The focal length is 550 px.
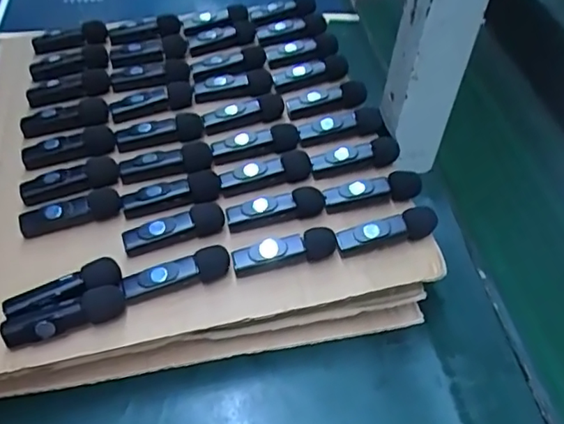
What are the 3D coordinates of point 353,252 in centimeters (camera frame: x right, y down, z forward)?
(4.5, 2.5, 34.5)

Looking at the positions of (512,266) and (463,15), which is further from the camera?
(512,266)

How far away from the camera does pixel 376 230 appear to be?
1.120 feet

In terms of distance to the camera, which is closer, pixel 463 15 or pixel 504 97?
pixel 463 15

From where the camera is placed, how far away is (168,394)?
0.342 metres

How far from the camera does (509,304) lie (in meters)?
0.395

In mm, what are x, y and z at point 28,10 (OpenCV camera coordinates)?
(-288, -229, 629)

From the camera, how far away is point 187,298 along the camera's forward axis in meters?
0.331

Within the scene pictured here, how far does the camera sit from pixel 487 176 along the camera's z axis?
447 millimetres

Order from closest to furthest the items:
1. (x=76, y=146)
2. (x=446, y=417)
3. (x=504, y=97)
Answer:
(x=446, y=417) < (x=76, y=146) < (x=504, y=97)

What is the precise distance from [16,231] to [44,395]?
0.106 meters

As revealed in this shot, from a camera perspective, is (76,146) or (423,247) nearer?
(423,247)

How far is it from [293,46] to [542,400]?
1.059 feet

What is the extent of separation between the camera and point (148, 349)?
13.45 inches

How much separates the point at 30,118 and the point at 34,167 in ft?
0.166

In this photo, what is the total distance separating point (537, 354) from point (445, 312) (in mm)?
69

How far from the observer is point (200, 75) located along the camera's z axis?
0.455 metres

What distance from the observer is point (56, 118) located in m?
0.427

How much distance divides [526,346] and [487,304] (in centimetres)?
3.7

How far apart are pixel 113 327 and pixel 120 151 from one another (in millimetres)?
145

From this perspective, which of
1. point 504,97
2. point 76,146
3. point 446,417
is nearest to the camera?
point 446,417

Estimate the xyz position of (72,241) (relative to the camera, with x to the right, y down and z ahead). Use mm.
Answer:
(-135, 19, 359)

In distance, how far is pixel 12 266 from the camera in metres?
0.349
